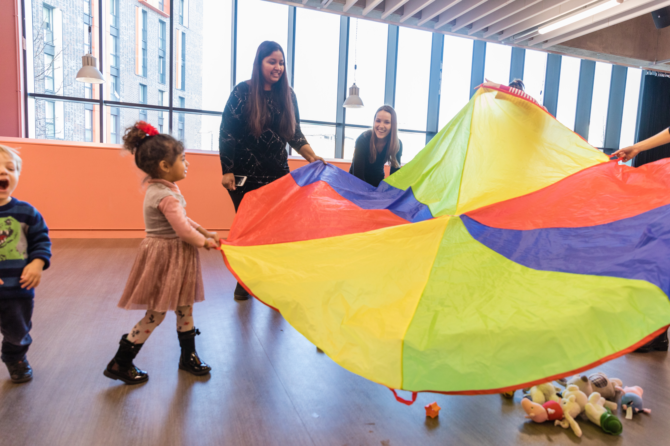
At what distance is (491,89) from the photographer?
2.03m

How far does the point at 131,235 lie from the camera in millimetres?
4238

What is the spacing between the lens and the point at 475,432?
1224mm

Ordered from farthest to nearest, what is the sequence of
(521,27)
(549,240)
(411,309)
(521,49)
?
(521,49), (521,27), (549,240), (411,309)

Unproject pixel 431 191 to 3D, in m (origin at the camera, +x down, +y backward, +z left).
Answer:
(-0.15, -1.95, -0.46)

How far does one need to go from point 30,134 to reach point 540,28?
6.35 meters

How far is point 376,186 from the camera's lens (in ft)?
8.77

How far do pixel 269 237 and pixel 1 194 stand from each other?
0.88m

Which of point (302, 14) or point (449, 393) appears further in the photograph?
point (302, 14)

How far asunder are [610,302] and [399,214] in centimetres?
96

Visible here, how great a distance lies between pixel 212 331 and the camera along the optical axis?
191 cm

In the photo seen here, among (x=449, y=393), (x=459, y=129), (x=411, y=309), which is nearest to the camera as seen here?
(x=449, y=393)

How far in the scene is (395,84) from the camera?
718cm

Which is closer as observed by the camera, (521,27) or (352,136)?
(521,27)

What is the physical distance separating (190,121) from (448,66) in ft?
15.1

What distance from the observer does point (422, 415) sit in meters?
1.30

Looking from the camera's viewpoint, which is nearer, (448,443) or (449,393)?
(449,393)

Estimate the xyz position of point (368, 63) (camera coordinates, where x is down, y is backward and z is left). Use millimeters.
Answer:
(-2711, -6941, -559)

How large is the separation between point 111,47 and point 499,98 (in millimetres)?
5693

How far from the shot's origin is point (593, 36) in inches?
223

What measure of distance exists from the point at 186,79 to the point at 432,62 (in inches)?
165

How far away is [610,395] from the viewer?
1442 mm

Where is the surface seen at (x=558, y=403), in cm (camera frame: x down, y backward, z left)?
(58, -131, -71)
